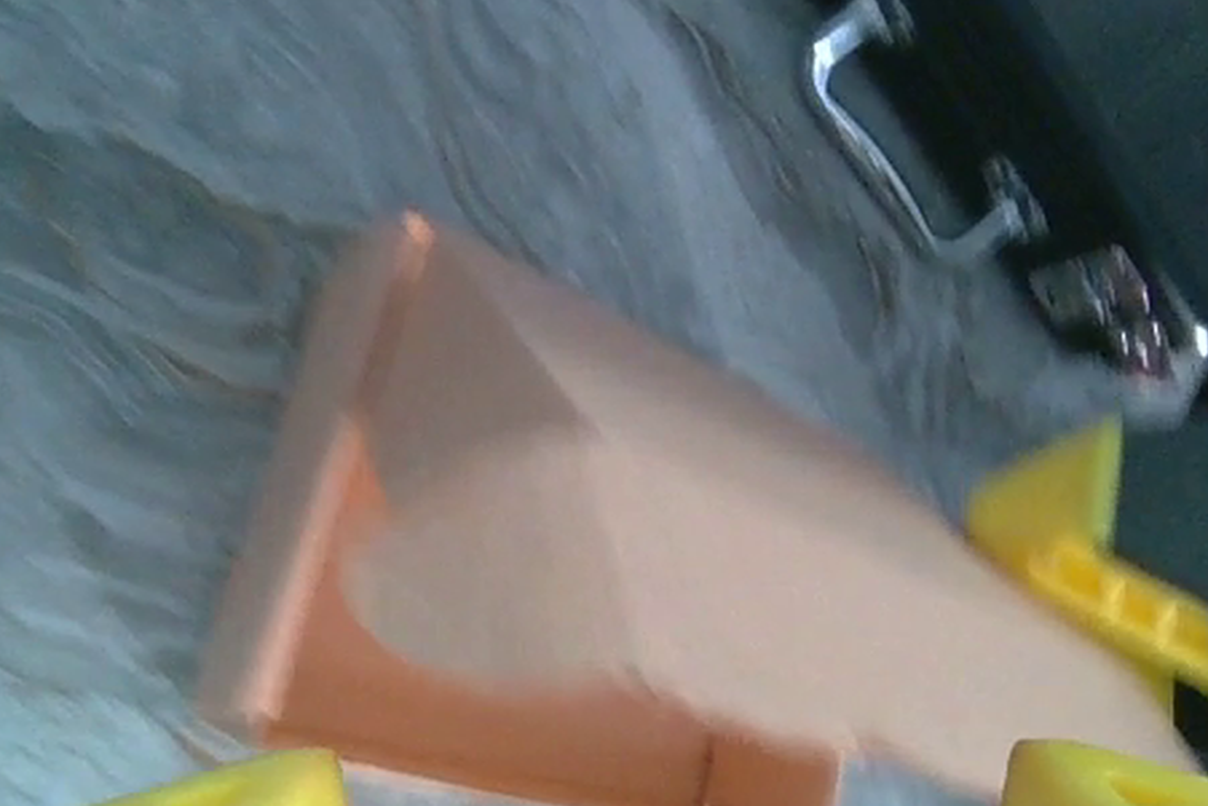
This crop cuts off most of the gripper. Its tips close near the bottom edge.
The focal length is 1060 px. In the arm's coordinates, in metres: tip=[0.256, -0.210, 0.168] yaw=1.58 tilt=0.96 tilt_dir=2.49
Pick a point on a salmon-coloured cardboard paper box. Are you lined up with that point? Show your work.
Salmon-coloured cardboard paper box: pixel (550, 566)
Going straight down, the gripper lands at: (153, 736)
Offset right in the image ≈ 0.003 m
Offset up in the image ≈ 0.023 m
Image right, in the arm's axes = (cos(yaw), sin(yaw)) = (cos(1.58), sin(1.58)) = (-0.009, 1.000)
Image up, in the arm's axes = (-sin(yaw), cos(yaw)) = (-1.000, -0.009)
Move = offset right * image right + offset up * image up = 0.003 * (-0.009, 1.000) + 0.023 * (-1.000, -0.009) = (-0.023, 0.003) m
New position = tip + move = (0.256, -0.210) + (-0.023, 0.003) = (0.233, -0.207) m
Length of the move = sqrt((-0.023)^2 + 0.003^2) = 0.023 m
Lined up (within 0.02 m)? 0.023 >= 0.02, so no
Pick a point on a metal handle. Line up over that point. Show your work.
Metal handle: pixel (861, 25)
Going straight down, the gripper lands at: (153, 736)
Offset right in the image ≈ 0.194 m
Offset up in the image ≈ 0.228 m
Image right, in the arm's axes = (cos(yaw), sin(yaw)) = (cos(1.58), sin(1.58)) = (-0.009, 1.000)
Image up, in the arm's axes = (-sin(yaw), cos(yaw)) = (-1.000, -0.009)
Move = offset right * image right + offset up * image up = 0.194 * (-0.009, 1.000) + 0.228 * (-1.000, -0.009) = (-0.230, 0.192) m
New position = tip + move = (0.256, -0.210) + (-0.230, 0.192) = (0.026, -0.018) m
Length of the move = sqrt((-0.230)^2 + 0.192^2) = 0.300 m
Lined up to begin with (within 0.02 m)? 0.300 >= 0.02, so no
